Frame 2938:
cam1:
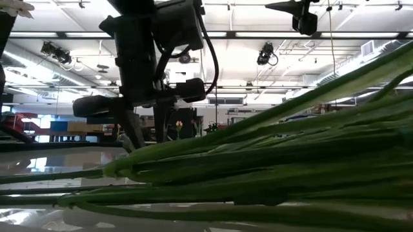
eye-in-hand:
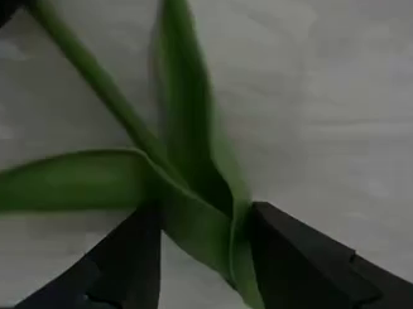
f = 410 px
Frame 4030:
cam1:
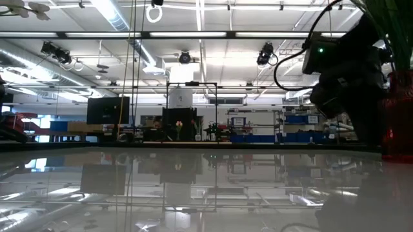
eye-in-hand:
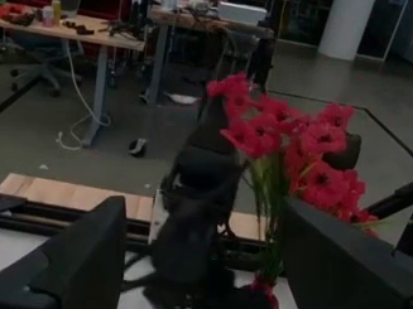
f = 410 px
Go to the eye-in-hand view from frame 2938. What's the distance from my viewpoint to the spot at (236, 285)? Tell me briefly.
The camera sees the spot at (236, 285) at a depth of 13.2 cm.
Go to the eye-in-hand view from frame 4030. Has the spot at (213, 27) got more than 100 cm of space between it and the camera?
Yes
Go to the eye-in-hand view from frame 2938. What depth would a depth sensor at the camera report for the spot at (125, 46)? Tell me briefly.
The z-distance from the camera to the spot at (125, 46) is 10.4 cm.
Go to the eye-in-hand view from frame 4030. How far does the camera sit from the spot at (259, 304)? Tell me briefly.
The spot at (259, 304) lies at roughly 47.4 cm from the camera.
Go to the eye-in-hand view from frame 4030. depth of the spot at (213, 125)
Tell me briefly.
The depth of the spot at (213, 125) is 51.5 cm.
